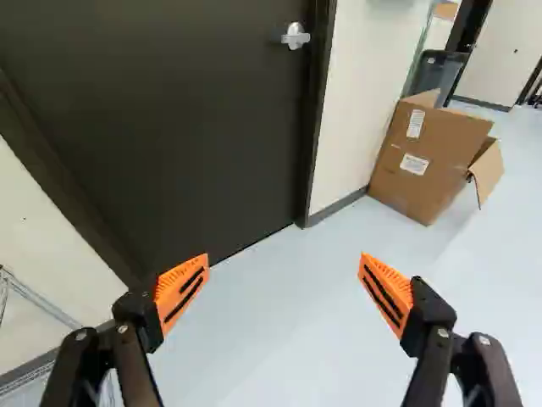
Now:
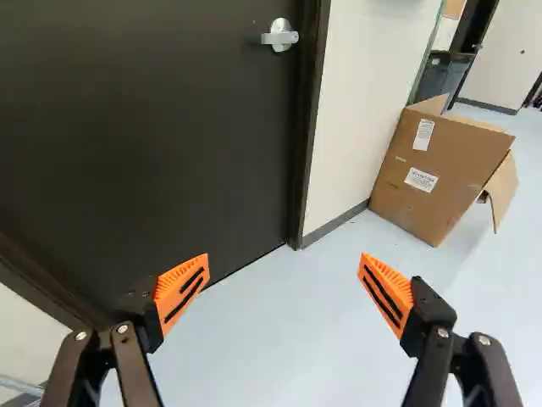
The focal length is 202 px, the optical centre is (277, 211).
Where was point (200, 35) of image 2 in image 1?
[233, 35]
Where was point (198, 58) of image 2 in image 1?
[230, 54]
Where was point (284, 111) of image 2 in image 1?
[296, 100]
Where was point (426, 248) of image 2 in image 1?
[419, 227]
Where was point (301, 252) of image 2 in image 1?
[307, 231]
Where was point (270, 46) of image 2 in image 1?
[287, 45]
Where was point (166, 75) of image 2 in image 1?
[206, 67]
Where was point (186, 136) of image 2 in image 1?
[217, 118]
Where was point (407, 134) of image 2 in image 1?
[401, 123]
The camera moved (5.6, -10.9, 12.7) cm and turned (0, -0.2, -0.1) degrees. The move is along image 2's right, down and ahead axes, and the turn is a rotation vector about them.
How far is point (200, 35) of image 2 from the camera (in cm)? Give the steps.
In image 1: (233, 35)
Lens distortion: small
With the camera's turn undone = (233, 35) rotated by (0, 0.2, 0.1) degrees = (234, 35)
Parallax in x = 234 - 200 = 34 px
Pixels from centre = 234 - 277 = -43 px
Depth = (focal length · move right - pixels from centre · move ahead) / parallax = (202 · 5.6 - (-43) · 12.7) / 34 = (1131.2 - (-546.1)) / 34 = 1677.3 / 34 = 49.3 cm
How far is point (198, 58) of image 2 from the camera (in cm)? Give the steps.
In image 1: (230, 54)
Lens distortion: small
With the camera's turn undone = (230, 54) rotated by (0, 0.2, 0.1) degrees = (231, 54)
Parallax in x = 231 - 198 = 33 px
Pixels from centre = 231 - 277 = -46 px
Depth = (focal length · move right - pixels from centre · move ahead) / parallax = (202 · 5.6 - (-46) · 12.7) / 33 = (1131.2 - (-584.2)) / 33 = 1715.4 / 33 = 52.0 cm
